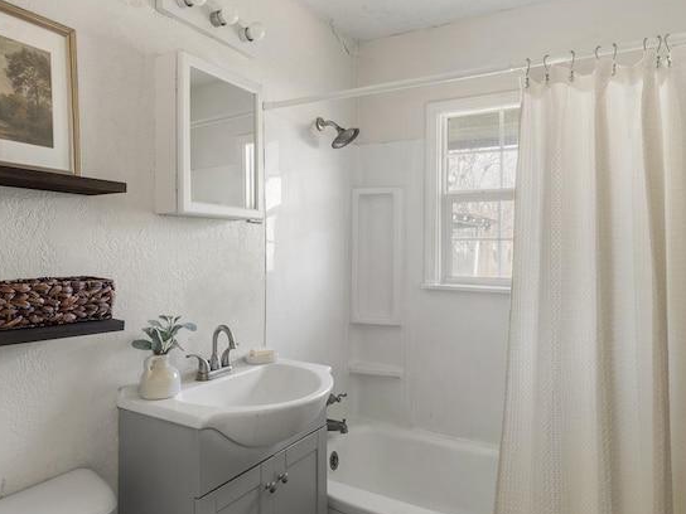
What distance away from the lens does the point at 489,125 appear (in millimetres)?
2597

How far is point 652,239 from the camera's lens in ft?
4.76

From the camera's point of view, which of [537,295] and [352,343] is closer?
[537,295]

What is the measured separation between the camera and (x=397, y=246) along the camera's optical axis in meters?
2.72

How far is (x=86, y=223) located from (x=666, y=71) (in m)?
1.83

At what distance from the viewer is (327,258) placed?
2604 millimetres

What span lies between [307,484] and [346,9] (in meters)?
2.26

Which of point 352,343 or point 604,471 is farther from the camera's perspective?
point 352,343

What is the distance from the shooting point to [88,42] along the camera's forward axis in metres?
1.34

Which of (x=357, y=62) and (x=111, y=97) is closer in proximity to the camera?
(x=111, y=97)

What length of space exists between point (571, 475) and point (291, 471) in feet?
3.00

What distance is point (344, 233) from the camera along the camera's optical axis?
2.78 metres

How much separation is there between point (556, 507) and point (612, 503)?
0.53 feet

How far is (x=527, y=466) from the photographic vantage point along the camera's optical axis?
157cm

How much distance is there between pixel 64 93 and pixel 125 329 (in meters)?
0.71

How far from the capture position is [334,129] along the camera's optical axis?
2.61 m

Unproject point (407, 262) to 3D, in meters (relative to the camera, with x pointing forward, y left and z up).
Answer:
(2.72, -0.38, -0.03)

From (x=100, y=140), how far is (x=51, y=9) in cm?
36

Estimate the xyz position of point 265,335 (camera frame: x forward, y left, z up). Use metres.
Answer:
(2.11, 0.35, -0.36)

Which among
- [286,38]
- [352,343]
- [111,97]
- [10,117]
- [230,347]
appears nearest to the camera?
[10,117]

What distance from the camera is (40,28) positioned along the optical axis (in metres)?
1.21

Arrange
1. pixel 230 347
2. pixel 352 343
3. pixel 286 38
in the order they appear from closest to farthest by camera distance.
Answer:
pixel 230 347, pixel 286 38, pixel 352 343

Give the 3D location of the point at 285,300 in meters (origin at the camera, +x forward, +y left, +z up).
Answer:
(2.26, 0.28, -0.21)
